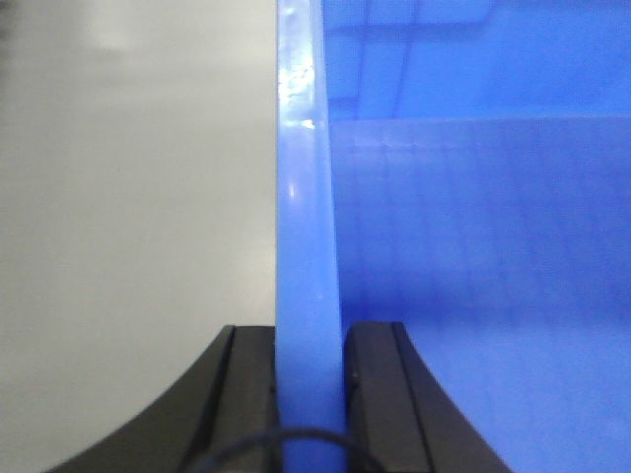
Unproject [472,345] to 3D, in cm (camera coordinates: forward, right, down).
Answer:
(27.4, 9.4, 7.3)

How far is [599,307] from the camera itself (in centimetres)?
28.7

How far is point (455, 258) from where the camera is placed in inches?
11.60

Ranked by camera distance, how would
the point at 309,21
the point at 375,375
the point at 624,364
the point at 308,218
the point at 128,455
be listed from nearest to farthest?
the point at 128,455, the point at 375,375, the point at 308,218, the point at 309,21, the point at 624,364

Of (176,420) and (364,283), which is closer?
(176,420)

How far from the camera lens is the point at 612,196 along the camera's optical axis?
320mm

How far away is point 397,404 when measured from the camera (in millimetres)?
85

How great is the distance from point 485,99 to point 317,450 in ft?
0.931

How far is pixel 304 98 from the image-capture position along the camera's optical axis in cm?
14.0

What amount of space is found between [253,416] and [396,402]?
0.081 feet

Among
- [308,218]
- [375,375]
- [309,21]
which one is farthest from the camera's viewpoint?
[309,21]

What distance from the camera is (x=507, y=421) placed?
0.257 metres

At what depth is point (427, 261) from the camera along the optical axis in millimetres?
296

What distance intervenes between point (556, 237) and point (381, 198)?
0.361ft

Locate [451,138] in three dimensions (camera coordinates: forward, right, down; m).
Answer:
(0.332, 0.100, -0.052)

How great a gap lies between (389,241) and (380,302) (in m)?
0.042

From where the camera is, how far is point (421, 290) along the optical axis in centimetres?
28.7

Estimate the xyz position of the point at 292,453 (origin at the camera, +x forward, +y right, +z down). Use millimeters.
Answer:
(92, -2, 45)

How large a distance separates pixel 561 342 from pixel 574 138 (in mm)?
147

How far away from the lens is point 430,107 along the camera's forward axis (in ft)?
1.055

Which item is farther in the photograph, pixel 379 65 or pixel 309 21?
pixel 379 65

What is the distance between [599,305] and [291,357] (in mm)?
257

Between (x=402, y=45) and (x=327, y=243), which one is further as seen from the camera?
(x=402, y=45)
